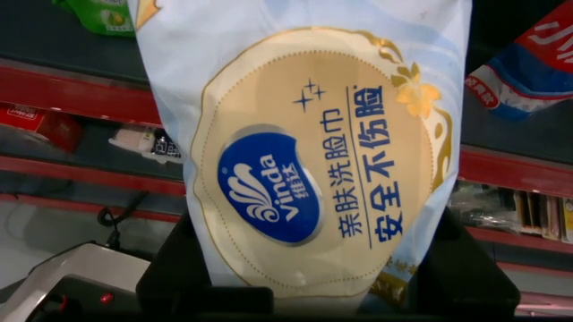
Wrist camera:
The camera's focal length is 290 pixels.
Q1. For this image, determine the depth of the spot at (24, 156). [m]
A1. 0.612 m

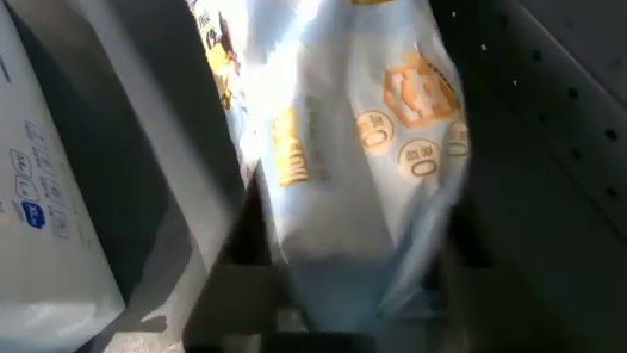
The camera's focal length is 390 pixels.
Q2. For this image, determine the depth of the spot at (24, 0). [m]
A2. 0.230 m

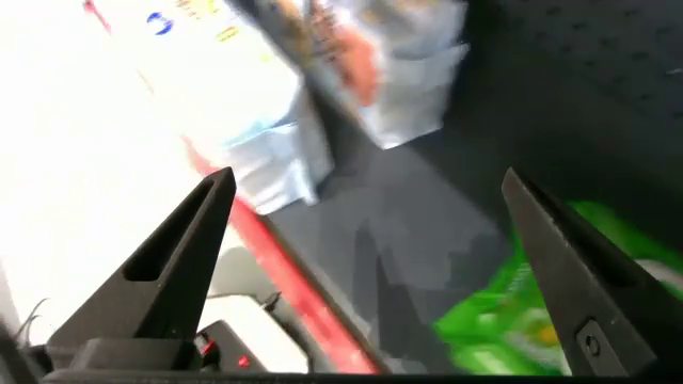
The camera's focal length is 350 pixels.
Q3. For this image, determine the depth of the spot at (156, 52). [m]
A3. 0.235 m

